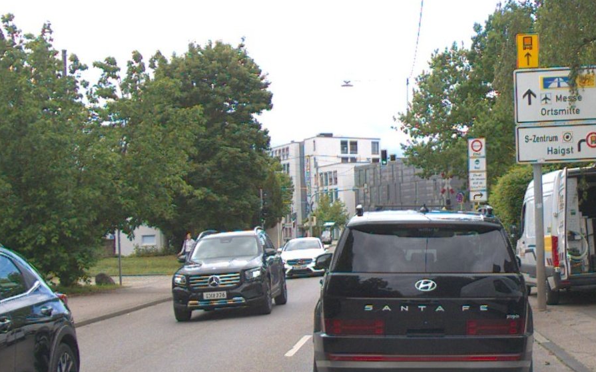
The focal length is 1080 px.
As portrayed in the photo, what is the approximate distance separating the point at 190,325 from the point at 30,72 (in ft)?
39.6

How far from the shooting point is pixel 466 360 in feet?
26.8

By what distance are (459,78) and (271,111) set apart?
1076 cm

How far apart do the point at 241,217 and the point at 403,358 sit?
61.4 meters

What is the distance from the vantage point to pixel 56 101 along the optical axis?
31.9 metres

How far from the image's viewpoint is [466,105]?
194 feet

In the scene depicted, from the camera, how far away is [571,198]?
20491 mm

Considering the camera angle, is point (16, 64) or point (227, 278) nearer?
point (227, 278)

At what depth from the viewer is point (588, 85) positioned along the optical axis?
20.0 m

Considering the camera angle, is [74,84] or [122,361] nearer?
[122,361]

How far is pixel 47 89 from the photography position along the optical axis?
104ft

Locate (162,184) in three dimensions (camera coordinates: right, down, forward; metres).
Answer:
(-4.30, -0.05, 35.22)

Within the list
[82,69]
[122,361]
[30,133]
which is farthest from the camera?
[82,69]

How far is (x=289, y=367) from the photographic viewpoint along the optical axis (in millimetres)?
12513

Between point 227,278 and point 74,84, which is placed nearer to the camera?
point 227,278

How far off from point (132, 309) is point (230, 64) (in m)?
33.2

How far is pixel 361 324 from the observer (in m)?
8.32

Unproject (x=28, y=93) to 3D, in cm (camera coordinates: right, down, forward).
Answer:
(-723, -238, 3032)

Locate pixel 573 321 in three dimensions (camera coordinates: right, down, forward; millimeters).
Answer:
(4484, 2110, 17172)

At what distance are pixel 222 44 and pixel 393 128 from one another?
33.9 ft

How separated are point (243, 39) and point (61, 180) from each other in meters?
30.3

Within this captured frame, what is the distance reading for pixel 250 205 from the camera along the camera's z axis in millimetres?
58180

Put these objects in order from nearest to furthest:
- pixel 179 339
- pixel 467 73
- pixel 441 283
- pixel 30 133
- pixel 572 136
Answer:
1. pixel 441 283
2. pixel 179 339
3. pixel 572 136
4. pixel 30 133
5. pixel 467 73
